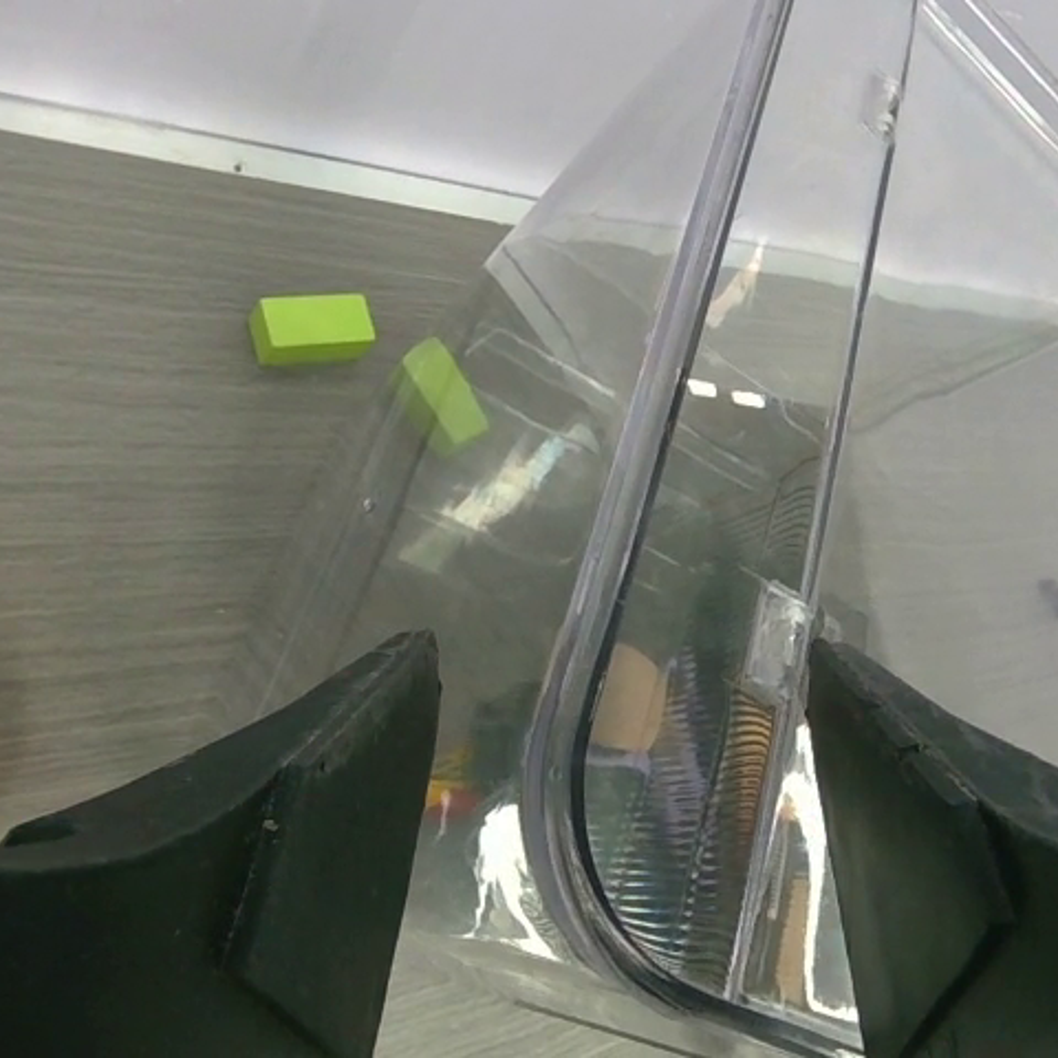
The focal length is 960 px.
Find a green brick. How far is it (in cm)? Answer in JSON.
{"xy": [314, 329], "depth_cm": 44.4}
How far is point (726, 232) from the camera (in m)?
0.161
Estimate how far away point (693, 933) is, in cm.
13.1
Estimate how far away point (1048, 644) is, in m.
0.248
